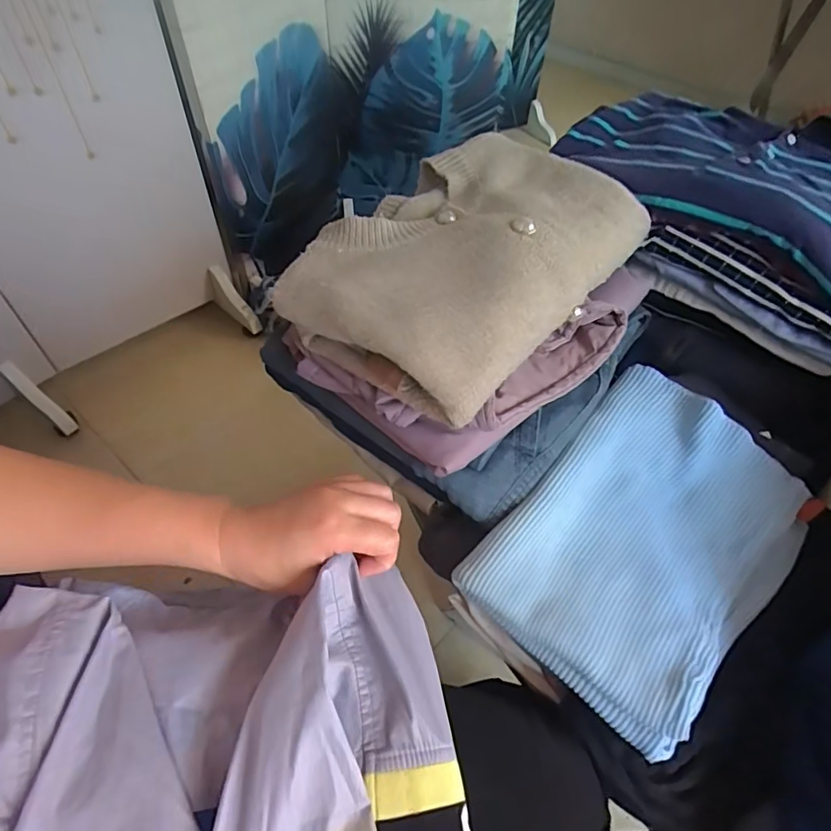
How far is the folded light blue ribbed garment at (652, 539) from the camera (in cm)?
40.7
